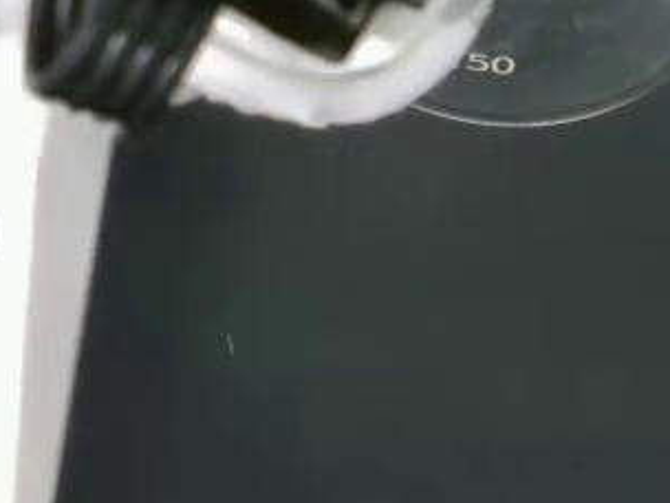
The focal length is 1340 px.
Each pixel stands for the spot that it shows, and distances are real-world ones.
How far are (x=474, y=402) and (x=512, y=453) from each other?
0.041 ft

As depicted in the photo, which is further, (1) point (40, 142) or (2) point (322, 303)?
(2) point (322, 303)

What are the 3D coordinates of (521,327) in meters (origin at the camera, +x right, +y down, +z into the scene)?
(0.038, 0.015, 0.270)

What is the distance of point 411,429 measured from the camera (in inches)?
10.05

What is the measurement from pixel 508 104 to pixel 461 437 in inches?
3.53

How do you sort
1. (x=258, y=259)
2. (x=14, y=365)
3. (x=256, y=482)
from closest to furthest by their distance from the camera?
1. (x=14, y=365)
2. (x=256, y=482)
3. (x=258, y=259)

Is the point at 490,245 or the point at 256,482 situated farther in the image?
the point at 490,245

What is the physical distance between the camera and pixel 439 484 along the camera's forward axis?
0.249 metres

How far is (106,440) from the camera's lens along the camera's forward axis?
0.822 ft

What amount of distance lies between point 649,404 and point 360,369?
5.8cm

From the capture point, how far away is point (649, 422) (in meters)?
0.259

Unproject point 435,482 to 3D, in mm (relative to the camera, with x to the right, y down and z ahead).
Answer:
(19, 43, 249)

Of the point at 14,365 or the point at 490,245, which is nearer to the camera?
the point at 14,365

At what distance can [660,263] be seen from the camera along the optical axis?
0.282 metres

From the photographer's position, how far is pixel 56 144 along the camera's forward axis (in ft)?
0.731

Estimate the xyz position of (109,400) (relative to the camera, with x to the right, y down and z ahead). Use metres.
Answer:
(-0.042, 0.028, 0.255)

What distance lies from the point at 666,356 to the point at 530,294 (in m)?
0.030

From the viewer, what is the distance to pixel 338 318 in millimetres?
269

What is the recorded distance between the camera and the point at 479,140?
11.76 inches

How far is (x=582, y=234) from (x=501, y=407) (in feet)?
0.155

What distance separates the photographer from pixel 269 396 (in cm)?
25.8

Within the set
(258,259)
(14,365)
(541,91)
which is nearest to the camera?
(14,365)

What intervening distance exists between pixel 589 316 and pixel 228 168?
0.083m
